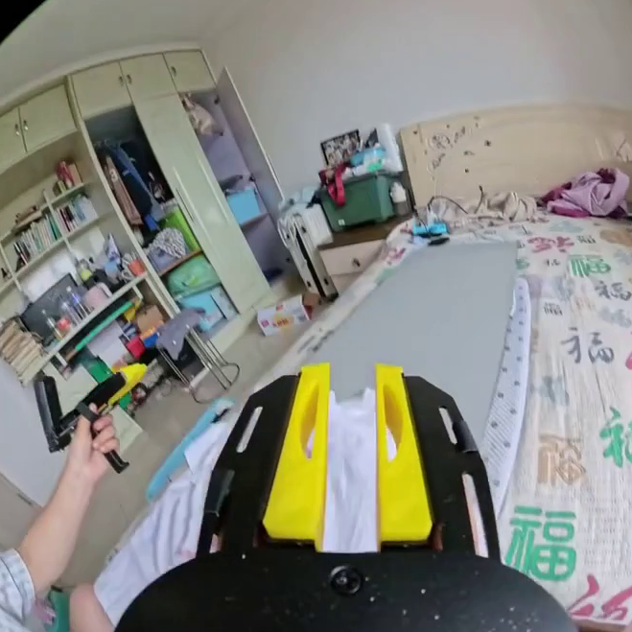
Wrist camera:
front-most of the surface at (458, 269), the surface at (419, 147) = the surface at (458, 269)
distant one of the surface at (195, 299), the surface at (529, 345) = the surface at (195, 299)
the surface at (371, 298) depth = 1.1 m
the surface at (124, 269)/the surface at (446, 138) farther from lens = the surface at (124, 269)
3D dist the surface at (195, 299) to the surface at (446, 138) = 2.9 m
